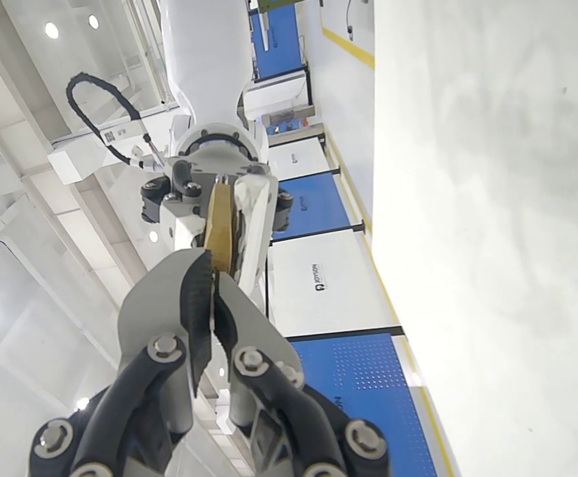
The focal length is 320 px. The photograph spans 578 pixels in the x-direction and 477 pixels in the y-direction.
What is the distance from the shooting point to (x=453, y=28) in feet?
1.150

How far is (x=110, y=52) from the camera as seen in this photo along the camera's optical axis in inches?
168.53

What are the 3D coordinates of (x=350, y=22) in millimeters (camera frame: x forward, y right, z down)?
(3190, 544, -1933)

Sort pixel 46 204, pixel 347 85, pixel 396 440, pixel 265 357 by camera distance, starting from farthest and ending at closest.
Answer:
pixel 347 85, pixel 46 204, pixel 396 440, pixel 265 357

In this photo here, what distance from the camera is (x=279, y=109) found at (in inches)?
233.26

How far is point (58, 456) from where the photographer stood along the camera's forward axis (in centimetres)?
5.4

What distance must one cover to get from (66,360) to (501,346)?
3.655m

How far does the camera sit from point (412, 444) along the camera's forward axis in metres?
1.984

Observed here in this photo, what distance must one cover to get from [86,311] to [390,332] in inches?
124.51

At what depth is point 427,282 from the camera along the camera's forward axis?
0.498m

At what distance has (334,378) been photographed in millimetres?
2363

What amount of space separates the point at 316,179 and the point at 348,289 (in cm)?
211.1

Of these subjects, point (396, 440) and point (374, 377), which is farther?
point (374, 377)

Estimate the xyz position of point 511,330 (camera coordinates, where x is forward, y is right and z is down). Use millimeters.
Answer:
(311, 197, 83)

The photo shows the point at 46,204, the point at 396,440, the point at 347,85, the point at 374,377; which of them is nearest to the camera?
the point at 396,440

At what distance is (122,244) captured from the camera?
4.008 metres

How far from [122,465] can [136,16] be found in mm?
5778

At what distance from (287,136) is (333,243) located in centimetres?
268.8

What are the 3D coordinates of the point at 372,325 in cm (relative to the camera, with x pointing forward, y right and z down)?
(273.1, 67.8, 71.7)

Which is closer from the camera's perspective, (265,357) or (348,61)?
(265,357)

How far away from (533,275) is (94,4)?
5518 mm

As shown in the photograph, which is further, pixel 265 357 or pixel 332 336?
pixel 332 336

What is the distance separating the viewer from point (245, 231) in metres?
0.159
